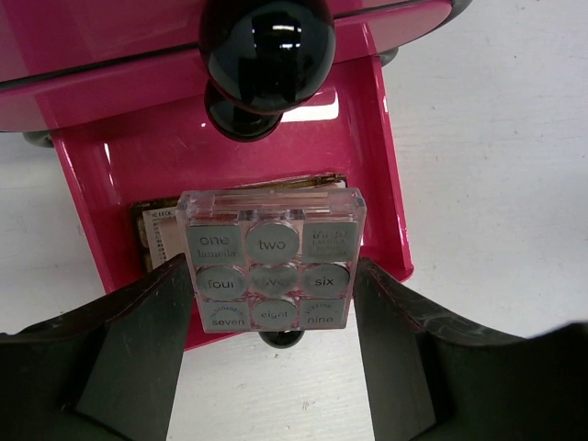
What is the distance between the camera and the small grey square palette seen at <272, 254>?
a) 7 cm
b) 13 cm
b) 13 cm
